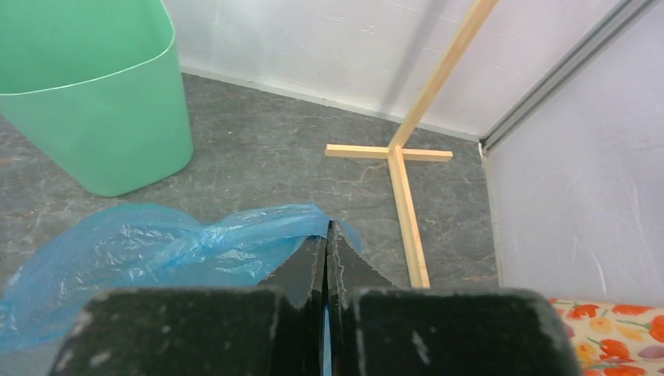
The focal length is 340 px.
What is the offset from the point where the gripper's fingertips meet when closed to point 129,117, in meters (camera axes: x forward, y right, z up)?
(0.256, -0.241, 0.104)

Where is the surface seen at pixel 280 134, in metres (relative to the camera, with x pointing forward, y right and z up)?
(0.673, -0.098, 0.109)

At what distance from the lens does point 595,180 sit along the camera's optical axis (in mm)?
514

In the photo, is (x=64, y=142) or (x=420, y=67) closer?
(x=64, y=142)

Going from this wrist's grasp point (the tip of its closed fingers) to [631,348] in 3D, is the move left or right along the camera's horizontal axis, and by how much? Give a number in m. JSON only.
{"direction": "right", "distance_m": 0.331}

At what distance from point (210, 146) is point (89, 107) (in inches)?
10.57

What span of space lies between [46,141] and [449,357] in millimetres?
499

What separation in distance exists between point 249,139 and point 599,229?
59.5 cm

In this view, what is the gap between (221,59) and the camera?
696 millimetres

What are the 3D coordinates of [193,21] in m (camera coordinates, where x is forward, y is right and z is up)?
(0.630, -0.257, 0.314)

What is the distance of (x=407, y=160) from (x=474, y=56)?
9.00 inches

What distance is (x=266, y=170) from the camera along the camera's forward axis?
629mm

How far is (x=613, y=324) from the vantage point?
39.5 cm

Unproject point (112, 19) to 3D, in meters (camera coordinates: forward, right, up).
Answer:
(0.484, -0.315, 0.246)

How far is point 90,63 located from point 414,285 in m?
0.628

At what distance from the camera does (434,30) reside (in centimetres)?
59.4

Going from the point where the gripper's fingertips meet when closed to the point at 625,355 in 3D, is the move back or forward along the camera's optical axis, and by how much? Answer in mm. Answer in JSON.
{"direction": "forward", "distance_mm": 220}

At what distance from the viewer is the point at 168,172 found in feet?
1.869

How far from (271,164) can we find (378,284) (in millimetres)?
575

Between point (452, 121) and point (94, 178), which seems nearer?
point (94, 178)

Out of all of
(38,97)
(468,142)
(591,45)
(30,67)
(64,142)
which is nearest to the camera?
(38,97)

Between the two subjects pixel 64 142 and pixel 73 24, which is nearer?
pixel 64 142

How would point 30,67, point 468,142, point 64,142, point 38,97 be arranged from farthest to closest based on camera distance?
point 468,142 → point 30,67 → point 64,142 → point 38,97

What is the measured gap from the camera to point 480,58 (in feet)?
2.068

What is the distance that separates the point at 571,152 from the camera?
567 mm

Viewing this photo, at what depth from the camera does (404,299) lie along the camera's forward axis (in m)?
0.033

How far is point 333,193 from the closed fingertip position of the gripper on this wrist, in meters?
0.486
